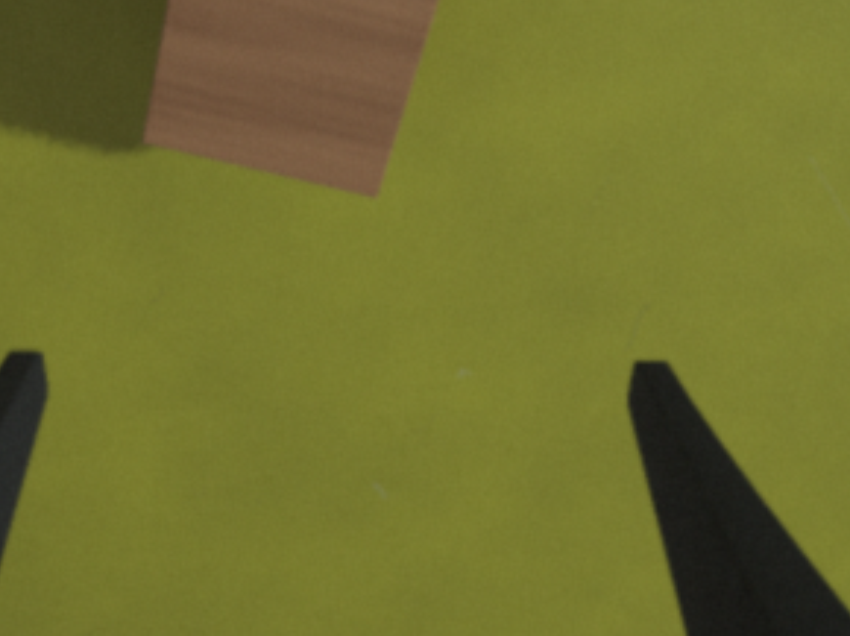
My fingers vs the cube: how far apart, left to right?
Left: 0.9 cm.
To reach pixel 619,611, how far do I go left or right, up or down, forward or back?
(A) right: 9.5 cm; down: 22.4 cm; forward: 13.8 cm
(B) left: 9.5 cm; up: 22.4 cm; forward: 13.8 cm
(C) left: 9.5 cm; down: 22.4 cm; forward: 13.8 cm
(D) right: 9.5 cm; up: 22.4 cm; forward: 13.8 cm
A
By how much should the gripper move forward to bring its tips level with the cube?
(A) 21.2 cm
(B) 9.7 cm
B
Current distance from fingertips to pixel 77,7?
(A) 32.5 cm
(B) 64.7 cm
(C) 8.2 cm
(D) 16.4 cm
D
